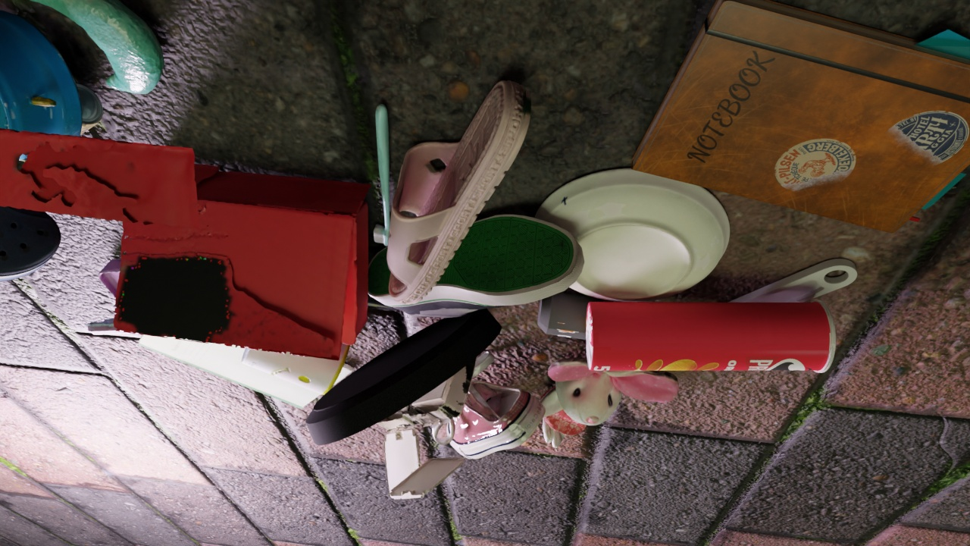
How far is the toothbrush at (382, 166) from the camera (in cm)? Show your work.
Edges: (383, 104), (381, 244)
Real size across the line of sight ≈ 12.7 cm
Size in the image = √((383 - 381)² + (244 - 104)²) = 140 px
Focal length ≈ 700 px
Depth = focal length × real size / size in the image = 700 × 12.7 / 140 = 63.5 cm
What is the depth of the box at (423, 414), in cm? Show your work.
Edges: (464, 368), (392, 498)
Real size across the line of sight ≈ 17.9 cm
Size in the image = √((464 - 392)² + (498 - 368)²) = 149 px
Depth = focal length × real size / size in the image = 700 × 17.9 / 149 = 84.1 cm
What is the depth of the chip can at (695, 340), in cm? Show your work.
Edges: (585, 336), (835, 336)
Real size across the line of sight ≈ 24.2 cm
Size in the image = 835 - 585 = 250 px
Depth = focal length × real size / size in the image = 700 × 24.2 / 250 = 67.8 cm
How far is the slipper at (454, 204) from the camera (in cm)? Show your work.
Edges: (517, 83), (387, 289)
Real size across the line of sight ≈ 20.3 cm
Size in the image = √((517 - 387)² + (289 - 83)²) = 244 px
Depth = focal length × real size / size in the image = 700 × 20.3 / 244 = 58.2 cm
